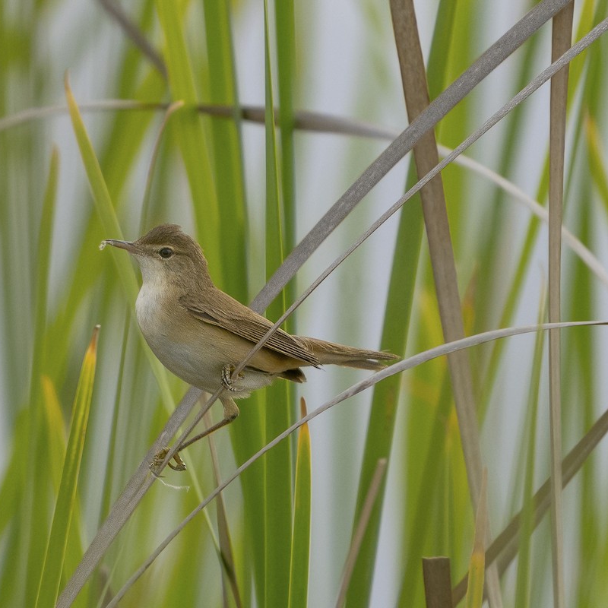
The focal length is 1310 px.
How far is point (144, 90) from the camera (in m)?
0.688
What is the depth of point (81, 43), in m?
0.723
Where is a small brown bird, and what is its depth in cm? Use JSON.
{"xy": [216, 328], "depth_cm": 53.9}
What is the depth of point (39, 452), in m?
0.589
